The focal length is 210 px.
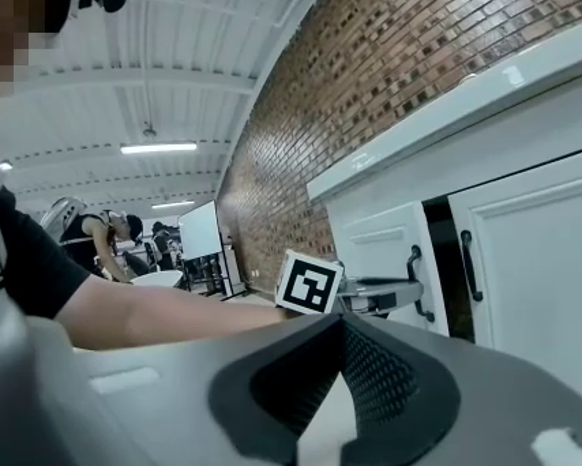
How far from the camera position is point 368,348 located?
0.081 metres

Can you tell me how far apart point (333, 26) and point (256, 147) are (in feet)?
5.140

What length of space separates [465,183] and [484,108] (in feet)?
0.385

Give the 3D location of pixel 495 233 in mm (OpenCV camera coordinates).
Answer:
(293, 8, 208)

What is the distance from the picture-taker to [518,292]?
0.602ft

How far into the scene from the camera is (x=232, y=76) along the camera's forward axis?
2.150m

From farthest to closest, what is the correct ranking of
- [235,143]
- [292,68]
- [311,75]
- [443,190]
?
[235,143]
[292,68]
[311,75]
[443,190]

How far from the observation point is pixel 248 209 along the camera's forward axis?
2.954m

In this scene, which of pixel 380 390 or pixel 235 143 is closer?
pixel 380 390

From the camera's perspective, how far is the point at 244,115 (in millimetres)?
2517

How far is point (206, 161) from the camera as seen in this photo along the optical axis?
151.13 inches

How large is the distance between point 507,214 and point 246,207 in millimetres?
3035

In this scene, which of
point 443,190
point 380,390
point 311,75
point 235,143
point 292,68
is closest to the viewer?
point 380,390

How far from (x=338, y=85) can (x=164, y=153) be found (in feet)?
11.143

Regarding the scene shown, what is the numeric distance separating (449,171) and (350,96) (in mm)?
943

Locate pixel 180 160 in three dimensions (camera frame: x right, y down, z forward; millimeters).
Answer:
(-2073, -1279, 3595)

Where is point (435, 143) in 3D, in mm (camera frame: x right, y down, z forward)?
(233, -148, 265)

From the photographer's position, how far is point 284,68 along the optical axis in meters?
1.546

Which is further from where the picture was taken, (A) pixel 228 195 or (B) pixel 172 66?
(A) pixel 228 195

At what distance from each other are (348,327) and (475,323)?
13.00 inches

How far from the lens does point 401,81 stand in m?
0.658

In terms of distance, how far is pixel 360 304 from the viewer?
251 mm

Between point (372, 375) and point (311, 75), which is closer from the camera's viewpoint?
point (372, 375)
